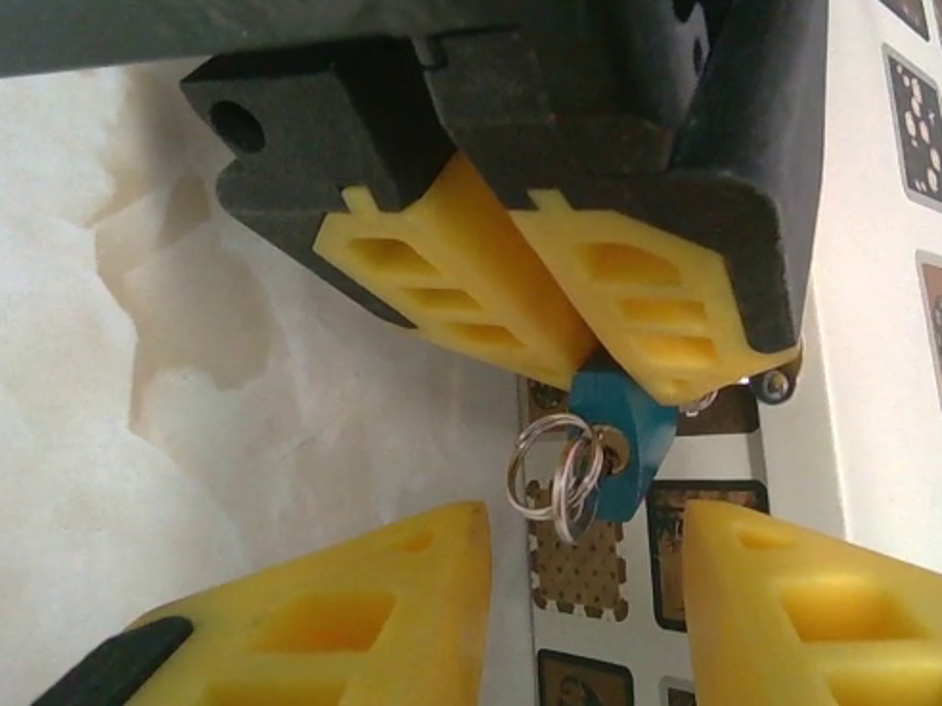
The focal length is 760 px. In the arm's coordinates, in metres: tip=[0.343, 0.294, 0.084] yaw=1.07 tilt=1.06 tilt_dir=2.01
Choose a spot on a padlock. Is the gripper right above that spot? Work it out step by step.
Padlock: pixel (613, 452)
Going straight down, the gripper lands at: (305, 530)
Error right in the picture ≈ 0.013 m
Error up in the picture ≈ 0.013 m
Picture right, in the arm's axes = (cos(yaw), sin(yaw)) = (cos(1.07), sin(1.07)) = (0.480, 0.877)
Picture up, in the arm's axes = (-sin(yaw), cos(yaw)) = (-0.877, 0.480)
Move = error right × picture right + error up × picture up = 0.013 × (0.480, 0.877) + 0.013 × (-0.877, 0.480) = (-0.005, 0.018) m
New position = tip + move = (0.343, 0.294) + (-0.005, 0.018) = (0.338, 0.312) m
Length of the move = √((-0.005)² + 0.018²) = 0.019 m
Lined up (within 0.02 m)? 0.019 < 0.02, so yes
